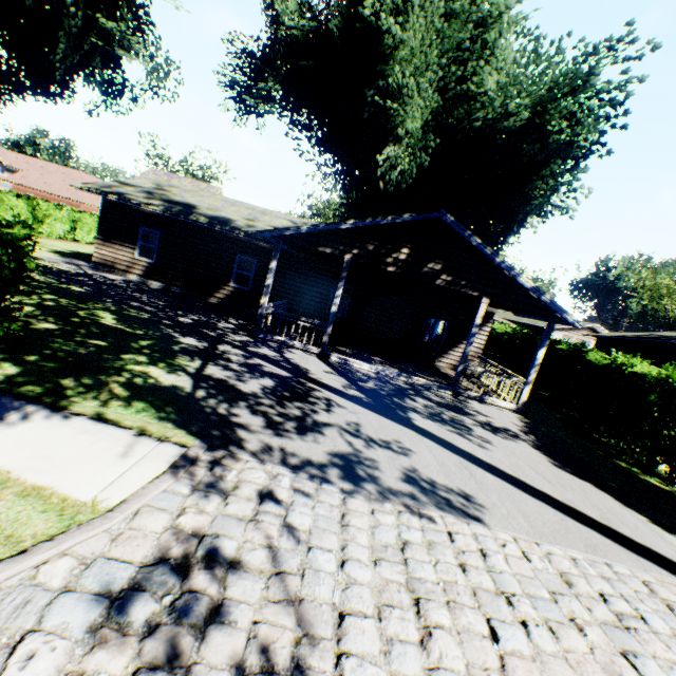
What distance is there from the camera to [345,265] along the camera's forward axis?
11.8 meters

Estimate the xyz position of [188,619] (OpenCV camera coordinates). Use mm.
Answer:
(-1122, 2113, 2537)

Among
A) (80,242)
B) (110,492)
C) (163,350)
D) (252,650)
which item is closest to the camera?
(252,650)

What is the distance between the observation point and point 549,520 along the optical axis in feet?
18.2

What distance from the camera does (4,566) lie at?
2.48m

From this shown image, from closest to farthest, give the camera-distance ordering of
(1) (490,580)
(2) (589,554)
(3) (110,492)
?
(3) (110,492)
(1) (490,580)
(2) (589,554)

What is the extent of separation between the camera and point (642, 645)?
3480mm

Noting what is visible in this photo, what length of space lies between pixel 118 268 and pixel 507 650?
2000 centimetres

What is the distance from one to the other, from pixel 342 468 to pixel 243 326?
370 inches

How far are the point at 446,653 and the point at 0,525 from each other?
383 cm

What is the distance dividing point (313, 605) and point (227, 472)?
1982 millimetres

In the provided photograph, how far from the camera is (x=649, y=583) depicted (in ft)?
15.1

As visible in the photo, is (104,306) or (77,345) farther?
(104,306)

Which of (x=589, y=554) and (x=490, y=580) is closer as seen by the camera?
(x=490, y=580)

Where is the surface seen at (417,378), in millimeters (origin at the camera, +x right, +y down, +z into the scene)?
(2905, 1481, 12312)

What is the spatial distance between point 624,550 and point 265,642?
581 centimetres

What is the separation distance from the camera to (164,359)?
766 cm

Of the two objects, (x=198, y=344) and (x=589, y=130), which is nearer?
(x=198, y=344)

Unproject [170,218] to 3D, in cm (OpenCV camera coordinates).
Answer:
(-827, -592, 1669)

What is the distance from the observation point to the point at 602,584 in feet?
14.1

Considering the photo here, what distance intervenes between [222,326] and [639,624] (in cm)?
1211

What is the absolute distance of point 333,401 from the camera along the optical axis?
8070 mm

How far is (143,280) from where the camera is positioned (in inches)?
674
